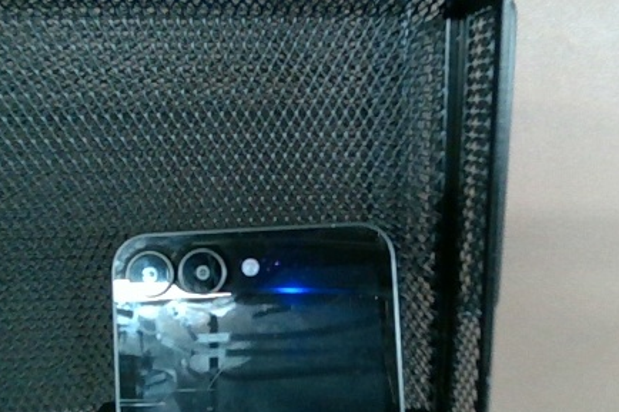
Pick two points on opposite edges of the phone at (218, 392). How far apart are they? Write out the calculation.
True size ≈ 7.3 cm
Endpoints: (117, 398), (401, 384)
Apparent size = √((401 - 117)² + (398 - 384)²) = 284 px
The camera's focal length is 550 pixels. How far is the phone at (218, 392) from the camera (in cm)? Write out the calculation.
Distance from the camera = focal length · true size / apparent size = 550 · 7.3 / 284 = 14.1 cm
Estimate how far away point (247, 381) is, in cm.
14.2
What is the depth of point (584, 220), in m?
0.299
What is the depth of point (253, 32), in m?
0.264
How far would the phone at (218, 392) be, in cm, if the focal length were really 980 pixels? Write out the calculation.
Distance from the camera = focal length · true size / apparent size = 980 · 7.3 / 284 = 25.2 cm
